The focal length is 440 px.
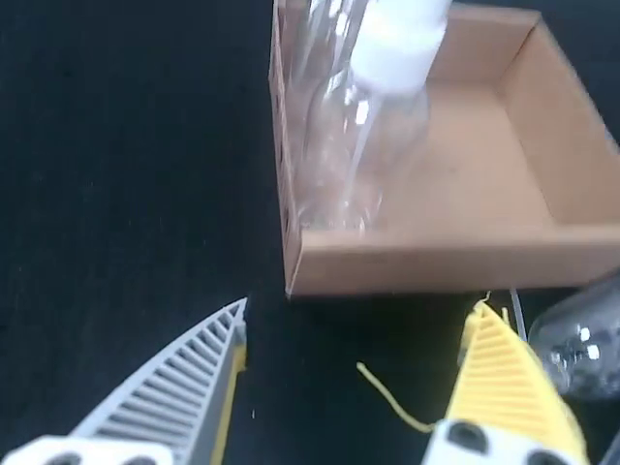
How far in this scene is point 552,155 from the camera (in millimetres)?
250

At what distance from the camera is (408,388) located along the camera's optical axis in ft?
0.619

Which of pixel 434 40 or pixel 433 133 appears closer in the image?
pixel 434 40

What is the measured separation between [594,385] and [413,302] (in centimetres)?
8.1

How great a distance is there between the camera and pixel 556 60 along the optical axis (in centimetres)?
24.9

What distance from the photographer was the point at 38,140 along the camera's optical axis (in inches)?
8.93

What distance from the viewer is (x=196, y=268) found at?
203 millimetres

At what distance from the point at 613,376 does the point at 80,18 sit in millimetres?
342

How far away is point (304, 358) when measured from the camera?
0.189m

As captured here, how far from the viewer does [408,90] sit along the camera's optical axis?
0.135 meters

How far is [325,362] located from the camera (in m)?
0.190

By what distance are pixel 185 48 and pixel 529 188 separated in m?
0.223

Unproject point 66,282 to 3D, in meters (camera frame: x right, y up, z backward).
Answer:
(-0.101, -0.024, -0.193)

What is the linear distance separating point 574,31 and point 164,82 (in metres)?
0.312

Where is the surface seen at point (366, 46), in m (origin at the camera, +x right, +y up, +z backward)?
(0.020, 0.053, -0.129)

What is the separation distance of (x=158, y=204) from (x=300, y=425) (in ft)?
0.398

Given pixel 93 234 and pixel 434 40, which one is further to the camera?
pixel 93 234

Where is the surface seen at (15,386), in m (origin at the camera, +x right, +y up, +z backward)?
(-0.109, -0.061, -0.170)

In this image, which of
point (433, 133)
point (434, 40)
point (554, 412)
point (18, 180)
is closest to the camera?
point (554, 412)

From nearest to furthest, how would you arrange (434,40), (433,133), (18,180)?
(434,40)
(18,180)
(433,133)

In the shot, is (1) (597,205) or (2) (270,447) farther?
(1) (597,205)

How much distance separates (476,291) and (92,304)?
6.98 inches

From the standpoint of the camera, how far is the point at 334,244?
0.525ft
